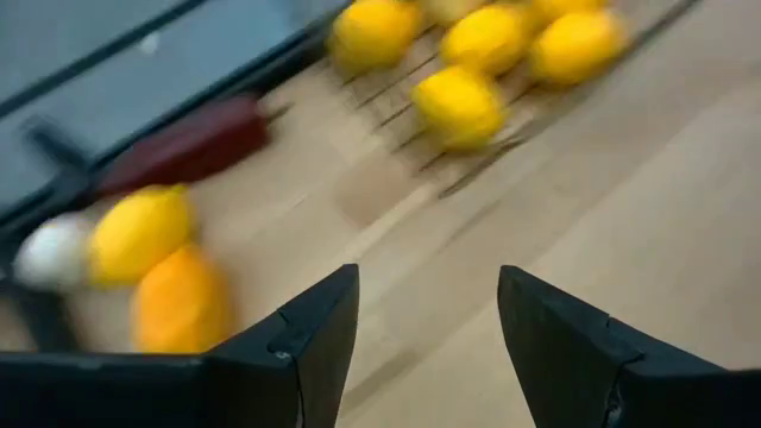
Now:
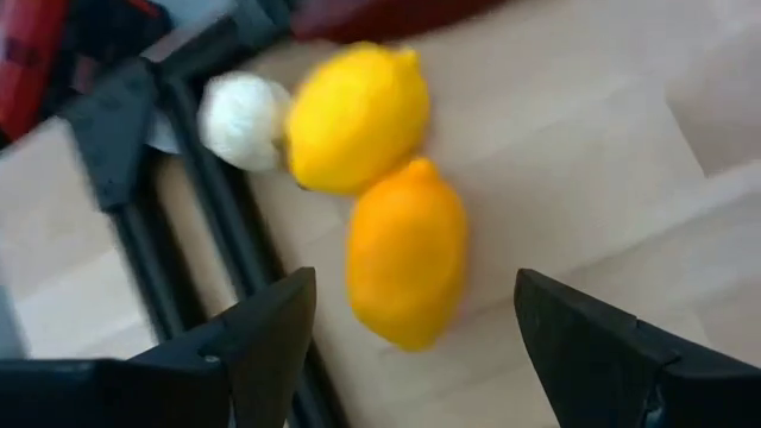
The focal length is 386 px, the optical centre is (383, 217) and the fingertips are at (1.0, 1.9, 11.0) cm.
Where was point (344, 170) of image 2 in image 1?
[131, 263]
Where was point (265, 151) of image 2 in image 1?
[73, 270]
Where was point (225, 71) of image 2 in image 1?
[41, 223]
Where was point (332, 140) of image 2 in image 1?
[121, 246]
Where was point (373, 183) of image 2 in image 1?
[153, 267]
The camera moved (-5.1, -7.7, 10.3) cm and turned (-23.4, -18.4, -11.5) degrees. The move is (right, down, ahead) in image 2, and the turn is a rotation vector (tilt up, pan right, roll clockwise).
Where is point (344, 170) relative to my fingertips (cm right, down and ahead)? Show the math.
Same point in image 1: (131, 263)
Lens distortion: small
Corrected for the turn = (131, 263) rotated by (23.4, 18.4, 11.5) degrees = (285, 70)
Disparity in y = 70 - 170 = -100 px
Pixels from centre = 70 - 217 = -147 px
Depth = (focal length * move down - pixels from centre * move ahead) / disparity = (386 * (-7.7) - (-147) * 10.3) / (-100) = (-2972.2 - (-1514.1)) / (-100) = -1458.1 / (-100) = 14.6 cm
Right of the camera = (x - centre x) * depth / focal length = (344 - 383) * 14.6 / 386 = -1.5 cm
Down from the camera = (y - centre y) * depth / focal length = (170 - 217) * 14.6 / 386 = -1.8 cm
Offset = (right, down, depth) - fingertips = (-1.5, -1.8, 14.6) - (1.0, 1.9, 11.0) = (-2.5, -3.7, 3.6) cm
If I closed now, would that point be between the fingertips? no
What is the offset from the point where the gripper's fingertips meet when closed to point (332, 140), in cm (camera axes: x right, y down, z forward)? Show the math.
Same point in image 1: (121, 246)
Lens distortion: small
Corrected for the turn = (121, 246) rotated by (23.4, 18.4, 11.5) degrees = (277, 52)
Disparity in y = 52 - 140 = -88 px
Pixels from centre = 52 - 217 = -165 px
Depth = (focal length * move down - pixels from centre * move ahead) / disparity = (386 * (-7.7) - (-165) * 10.3) / (-88) = (-2972.2 - (-1699.5)) / (-88) = -1272.7 / (-88) = 14.5 cm
Right of the camera = (x - centre x) * depth / focal length = (332 - 383) * 14.5 / 386 = -1.9 cm
Down from the camera = (y - centre y) * depth / focal length = (140 - 217) * 14.5 / 386 = -2.9 cm
Offset = (right, down, depth) - fingertips = (-1.9, -2.9, 14.5) - (1.0, 1.9, 11.0) = (-2.9, -4.8, 3.5) cm
If I closed now, would that point be between the fingertips? no
